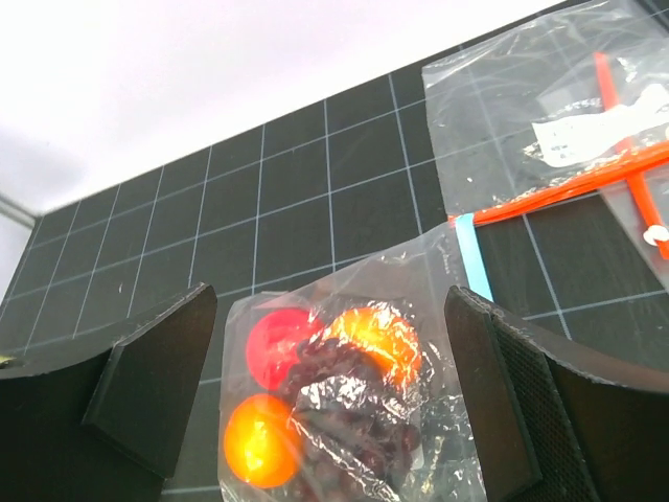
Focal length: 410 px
what depth is the bag at column 418, row 460 at
Use millimeters.
337
How far is the bag at column 418, row 460 away from point column 161, row 149, in millimeters?
648
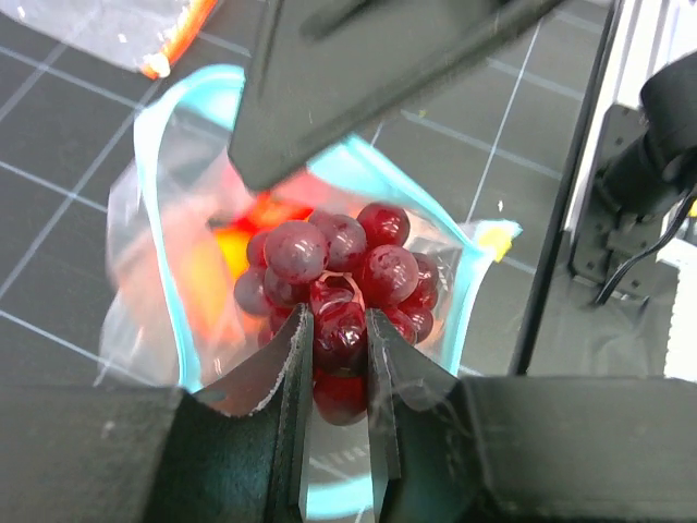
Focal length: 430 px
what depth is the zip-top bag at column 147, row 272 at
Use millimeters.
346
How far is the grapes at column 332, row 265 away from the zip-top bag at column 147, row 272, in millimeters?
262
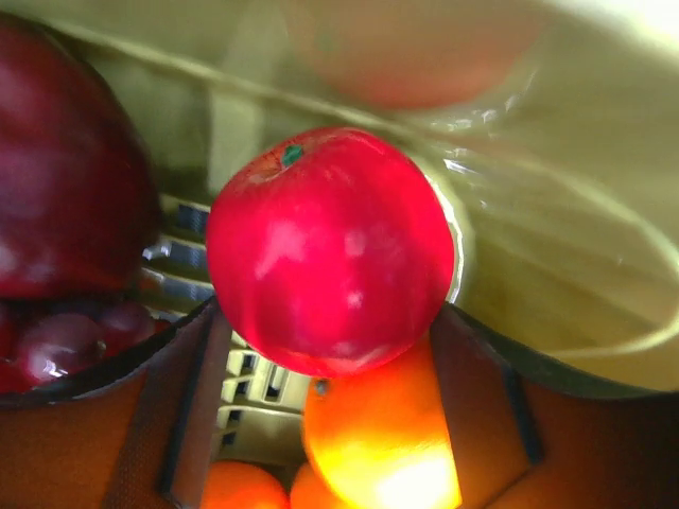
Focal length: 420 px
what depth is the round red fruit at column 330, row 249 at
Use millimeters.
99
How far is the round red fruit at column 330, row 249 away from the orange fruit at column 382, row 446, in millimeters?
69
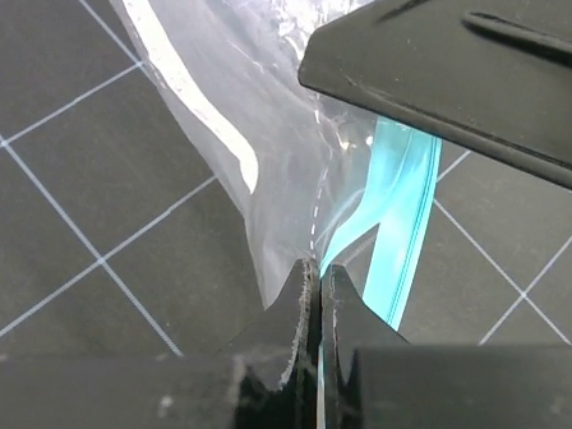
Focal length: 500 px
what depth is point column 344, row 96 at
Use millimeters.
104
How far is point column 356, row 314 away from point column 139, row 72, in millimeters?
338
